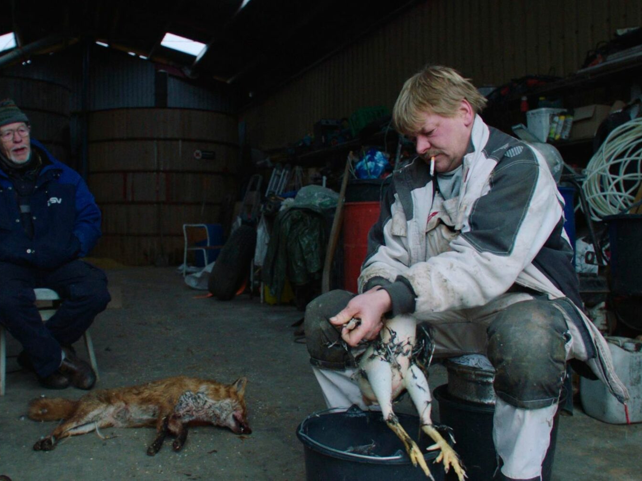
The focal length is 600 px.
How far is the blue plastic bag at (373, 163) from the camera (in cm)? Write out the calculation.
Endpoints: (354, 164), (389, 164)
True span ≈ 26.9 cm
Span in pixels = 389 - 354 = 35 px
Depth = focal length * true span / span in pixels = 600 * 26.9 / 35 = 461.1 cm
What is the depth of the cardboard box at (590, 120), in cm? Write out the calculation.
Endpoints: (573, 112), (610, 112)
True span ≈ 24.3 cm
Span in pixels = 610 - 573 = 37 px
Depth = focal length * true span / span in pixels = 600 * 24.3 / 37 = 394.1 cm
